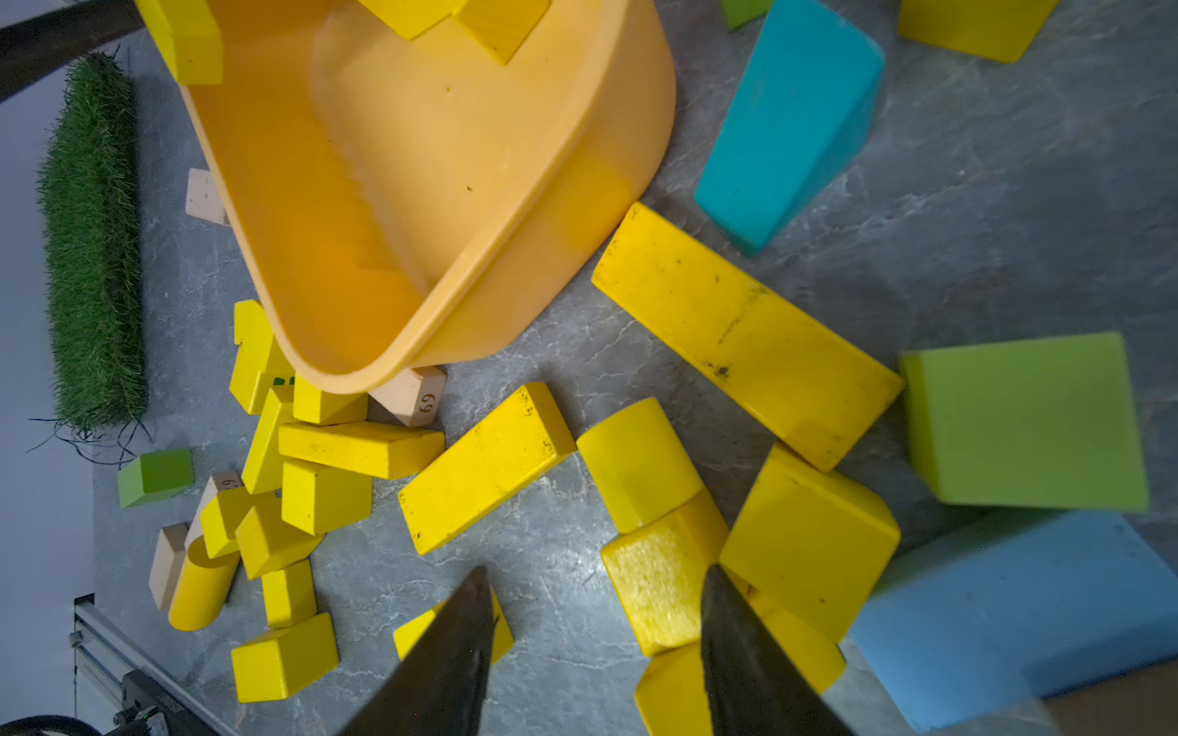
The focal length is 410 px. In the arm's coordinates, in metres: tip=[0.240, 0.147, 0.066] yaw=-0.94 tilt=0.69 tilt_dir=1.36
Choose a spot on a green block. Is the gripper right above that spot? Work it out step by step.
Green block: pixel (1025, 421)
Spot straight below the gripper: (639, 551)
Offset right in the image ≈ 0.081 m
Offset up in the image ≈ 0.039 m
Image right, in the arm's axes = (cos(yaw), sin(yaw)) = (cos(-0.94), sin(-0.94)) = (0.590, -0.808)
Image up, in the arm's axes = (-sin(yaw), cos(yaw)) = (0.808, 0.590)
Move = offset right × image right + offset up × image up = 0.081 × (0.590, -0.808) + 0.039 × (0.808, 0.590) = (0.079, -0.042) m
Goal = tip + move = (0.240, 0.147) + (0.079, -0.042) = (0.319, 0.105) m
Distance to move = √(0.079² + (-0.042)²) = 0.089 m
Lined up (within 0.02 m)? 0.089 ≥ 0.02, so no
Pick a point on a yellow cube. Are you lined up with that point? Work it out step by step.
Yellow cube: pixel (662, 586)
Spot straight below the gripper: (639, 551)
Offset right in the image ≈ 0.007 m
Offset up in the image ≈ -0.008 m
Image right, in the arm's axes = (cos(yaw), sin(yaw)) = (cos(-0.94), sin(-0.94)) = (0.590, -0.808)
Image up, in the arm's axes = (-sin(yaw), cos(yaw)) = (0.808, 0.590)
Move = offset right × image right + offset up × image up = 0.007 × (0.590, -0.808) + (-0.008) × (0.808, 0.590) = (-0.002, -0.010) m
Goal = tip + move = (0.240, 0.147) + (-0.002, -0.010) = (0.238, 0.137) m
Distance to move = √((-0.002)² + (-0.010)²) = 0.010 m
Lined up (within 0.02 m)? 0.010 < 0.02, so yes
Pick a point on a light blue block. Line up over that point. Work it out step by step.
Light blue block: pixel (1020, 606)
Spot straight below the gripper: (639, 551)
Offset right in the image ≈ 0.083 m
Offset up in the image ≈ 0.000 m
Image right, in the arm's axes = (cos(yaw), sin(yaw)) = (cos(-0.94), sin(-0.94)) = (0.590, -0.808)
Image up, in the arm's axes = (-sin(yaw), cos(yaw)) = (0.808, 0.590)
Move = offset right × image right + offset up × image up = 0.083 × (0.590, -0.808) + 0.000 × (0.808, 0.590) = (0.049, -0.067) m
Goal = tip + move = (0.240, 0.147) + (0.049, -0.067) = (0.289, 0.080) m
Distance to move = √(0.049² + (-0.067)²) = 0.083 m
Lined up to begin with (within 0.02 m)? 0.083 ≥ 0.02, so no
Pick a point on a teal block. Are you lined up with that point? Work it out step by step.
Teal block: pixel (790, 114)
Spot straight below the gripper: (639, 551)
Offset right in the image ≈ 0.040 m
Offset up in the image ≈ 0.107 m
Image right, in the arm's axes = (cos(yaw), sin(yaw)) = (cos(-0.94), sin(-0.94)) = (0.590, -0.808)
Image up, in the arm's axes = (-sin(yaw), cos(yaw)) = (0.808, 0.590)
Move = offset right × image right + offset up × image up = 0.040 × (0.590, -0.808) + 0.107 × (0.808, 0.590) = (0.110, 0.031) m
Goal = tip + move = (0.240, 0.147) + (0.110, 0.031) = (0.350, 0.178) m
Distance to move = √(0.110² + 0.031²) = 0.114 m
Lined up (within 0.02 m)? 0.114 ≥ 0.02, so no
